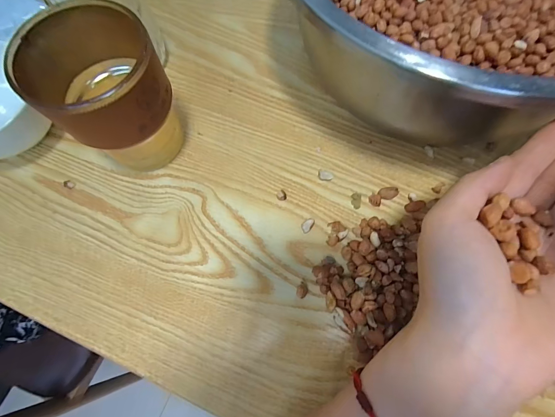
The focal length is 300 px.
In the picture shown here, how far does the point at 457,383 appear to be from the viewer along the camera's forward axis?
13.2 centimetres

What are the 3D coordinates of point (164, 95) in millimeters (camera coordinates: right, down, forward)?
(-81, -81, 214)

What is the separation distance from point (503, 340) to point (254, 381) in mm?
159

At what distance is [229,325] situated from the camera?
228mm

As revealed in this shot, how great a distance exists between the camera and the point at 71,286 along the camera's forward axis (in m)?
0.241

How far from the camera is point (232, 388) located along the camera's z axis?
0.702 ft

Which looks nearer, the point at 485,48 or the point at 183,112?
the point at 485,48

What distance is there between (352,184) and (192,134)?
0.157 metres

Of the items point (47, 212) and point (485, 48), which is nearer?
point (485, 48)

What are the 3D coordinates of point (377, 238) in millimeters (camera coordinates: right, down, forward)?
(78, 23, 237)

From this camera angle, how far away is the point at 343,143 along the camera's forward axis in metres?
0.277

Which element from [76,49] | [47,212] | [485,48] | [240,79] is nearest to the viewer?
[76,49]

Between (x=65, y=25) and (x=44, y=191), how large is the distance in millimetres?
143

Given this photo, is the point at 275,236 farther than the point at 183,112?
No

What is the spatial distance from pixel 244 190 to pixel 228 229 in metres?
0.037

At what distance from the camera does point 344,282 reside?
22.9cm

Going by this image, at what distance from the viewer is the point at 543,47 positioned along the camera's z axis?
0.242m

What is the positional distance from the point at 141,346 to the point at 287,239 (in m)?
0.138

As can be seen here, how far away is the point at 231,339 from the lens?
0.738 feet

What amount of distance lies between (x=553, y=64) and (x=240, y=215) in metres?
0.279

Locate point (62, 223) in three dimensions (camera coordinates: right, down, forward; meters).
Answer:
(-0.186, 0.013, 0.257)

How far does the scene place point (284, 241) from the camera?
248 mm

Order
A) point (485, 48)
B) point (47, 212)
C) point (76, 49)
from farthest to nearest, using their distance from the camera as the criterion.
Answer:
point (47, 212)
point (485, 48)
point (76, 49)
